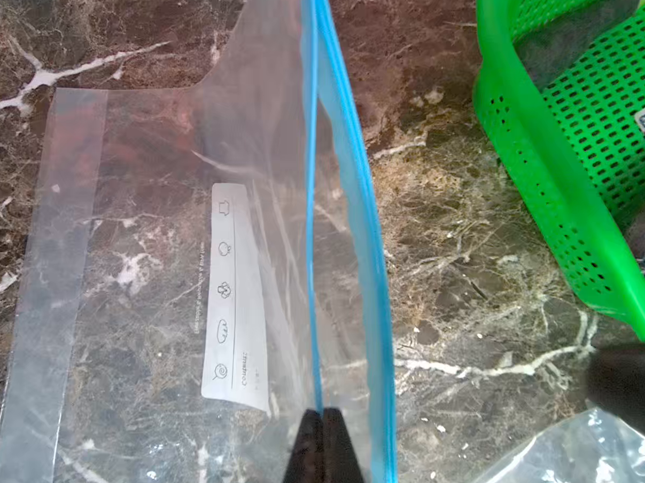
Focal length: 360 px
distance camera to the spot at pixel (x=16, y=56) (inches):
11.0
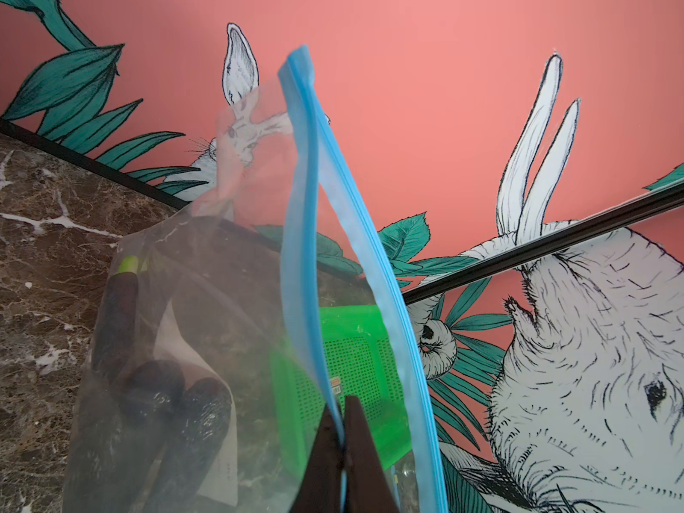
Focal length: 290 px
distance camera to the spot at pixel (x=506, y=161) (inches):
20.4
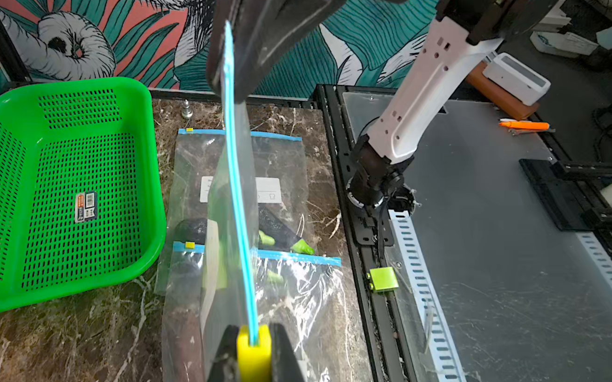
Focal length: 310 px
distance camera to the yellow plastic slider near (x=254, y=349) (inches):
3.3
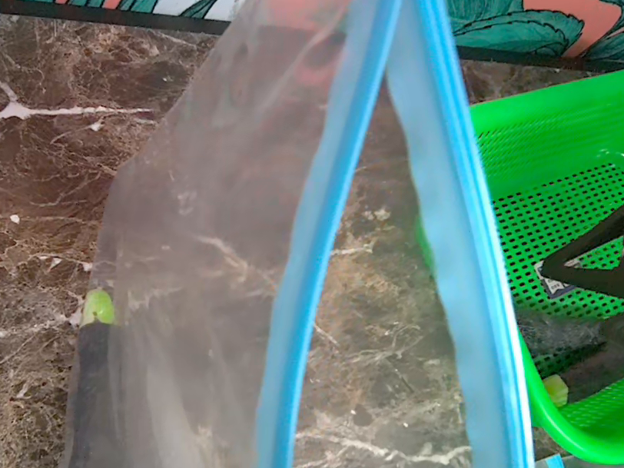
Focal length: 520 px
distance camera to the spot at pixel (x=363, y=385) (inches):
15.7
